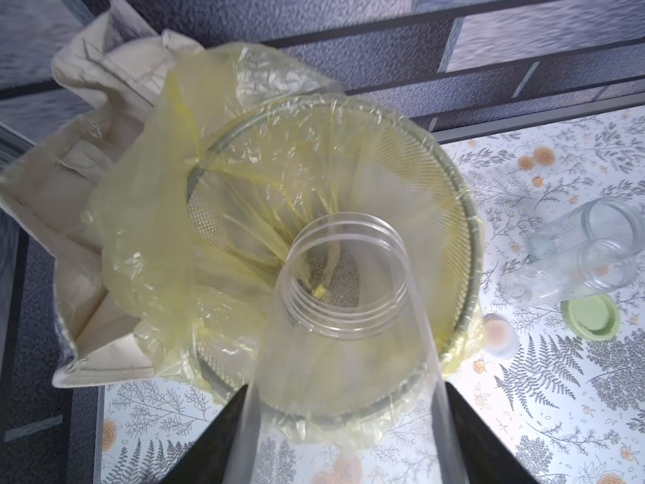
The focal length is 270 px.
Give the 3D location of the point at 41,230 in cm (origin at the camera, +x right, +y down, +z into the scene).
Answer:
(-20.8, -0.8, 21.8)

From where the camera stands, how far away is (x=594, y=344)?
0.396 meters

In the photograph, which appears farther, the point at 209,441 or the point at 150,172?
the point at 150,172

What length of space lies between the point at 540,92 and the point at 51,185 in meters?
0.735

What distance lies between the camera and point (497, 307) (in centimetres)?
42.5

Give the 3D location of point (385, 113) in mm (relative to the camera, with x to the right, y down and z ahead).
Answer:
(53, -98, 218)

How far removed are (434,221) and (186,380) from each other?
21.5cm

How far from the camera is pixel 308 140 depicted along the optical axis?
0.811 feet

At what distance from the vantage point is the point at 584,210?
0.326 m

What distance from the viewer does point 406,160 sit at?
23.7 centimetres

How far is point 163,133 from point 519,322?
514mm

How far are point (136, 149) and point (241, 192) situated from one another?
0.099 metres

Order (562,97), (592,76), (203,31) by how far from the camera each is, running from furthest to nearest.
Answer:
(562,97)
(592,76)
(203,31)

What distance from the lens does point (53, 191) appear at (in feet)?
0.863

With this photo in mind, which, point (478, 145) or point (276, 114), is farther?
point (478, 145)

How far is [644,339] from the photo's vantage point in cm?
39.1

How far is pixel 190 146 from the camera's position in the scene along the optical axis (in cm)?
19.3
